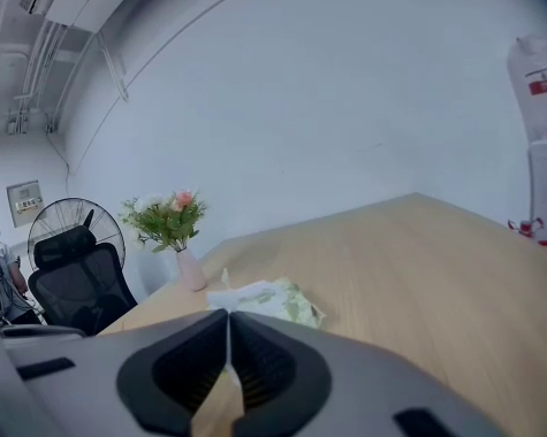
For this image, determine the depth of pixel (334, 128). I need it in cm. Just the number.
71.3
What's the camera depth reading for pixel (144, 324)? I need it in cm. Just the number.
30.7
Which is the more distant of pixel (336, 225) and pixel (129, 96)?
pixel (129, 96)
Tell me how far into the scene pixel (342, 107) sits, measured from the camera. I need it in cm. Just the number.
68.2
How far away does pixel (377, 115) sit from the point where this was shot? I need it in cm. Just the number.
65.7
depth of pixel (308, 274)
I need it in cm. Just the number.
38.0
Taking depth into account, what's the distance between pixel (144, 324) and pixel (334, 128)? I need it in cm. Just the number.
96.2
